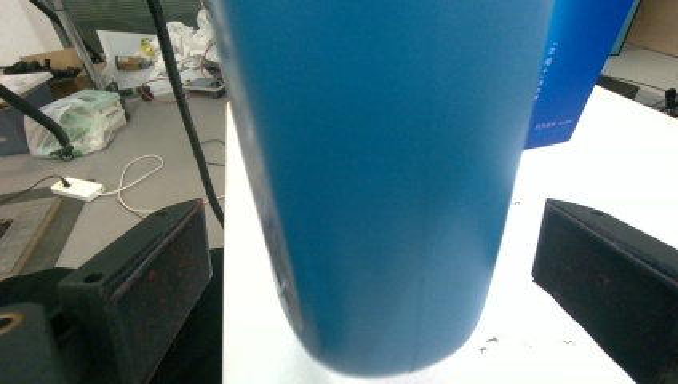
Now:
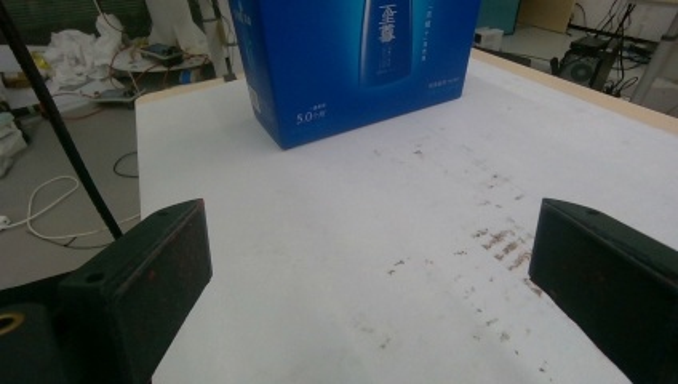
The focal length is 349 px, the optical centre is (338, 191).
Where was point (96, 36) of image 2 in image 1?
[195, 28]
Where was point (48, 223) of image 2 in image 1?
[133, 195]
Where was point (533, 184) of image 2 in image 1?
hidden
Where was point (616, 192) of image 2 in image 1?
out of view
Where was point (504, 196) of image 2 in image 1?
hidden
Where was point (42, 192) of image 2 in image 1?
[132, 167]
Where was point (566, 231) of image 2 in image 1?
on the gripper
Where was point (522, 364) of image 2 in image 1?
out of view
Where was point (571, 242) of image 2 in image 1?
on the gripper
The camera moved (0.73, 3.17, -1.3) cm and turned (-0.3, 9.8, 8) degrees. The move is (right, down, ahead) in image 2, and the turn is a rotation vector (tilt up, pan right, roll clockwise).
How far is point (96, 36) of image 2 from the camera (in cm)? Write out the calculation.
In image 1: (195, 28)
Lens distortion: small
With the camera's turn undone = (195, 28) rotated by (0.3, -9.8, -8) degrees = (94, 38)
Parallax in x = 94 - 96 = -2 px, too small to triangulate
Estimated depth ~ 253.7 cm
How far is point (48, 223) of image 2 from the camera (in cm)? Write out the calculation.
In image 1: (133, 195)
Lens distortion: small
With the camera's turn undone = (133, 195) rotated by (0.3, -9.8, -8) degrees = (46, 230)
Parallax in y = 230 - 223 = 7 px, too small to triangulate
Estimated depth ~ 159.8 cm
